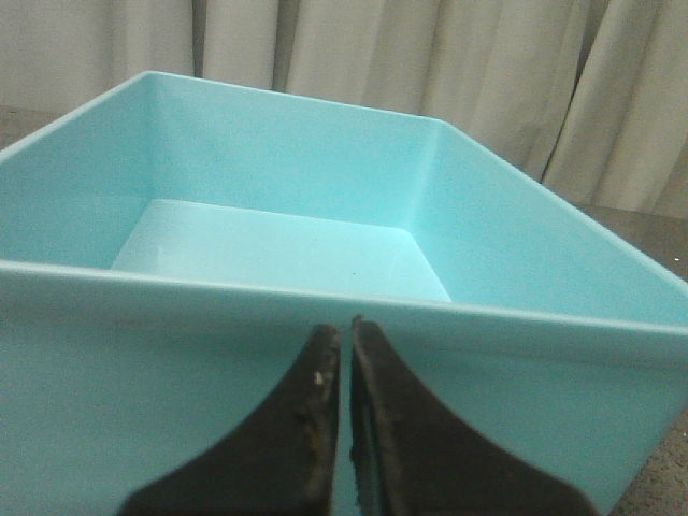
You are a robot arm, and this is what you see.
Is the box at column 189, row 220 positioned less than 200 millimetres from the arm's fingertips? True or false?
false
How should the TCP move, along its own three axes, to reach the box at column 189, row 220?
111 millimetres left / 55 millimetres down / 278 millimetres forward
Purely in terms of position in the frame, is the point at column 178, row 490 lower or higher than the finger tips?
lower
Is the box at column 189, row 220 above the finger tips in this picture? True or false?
true
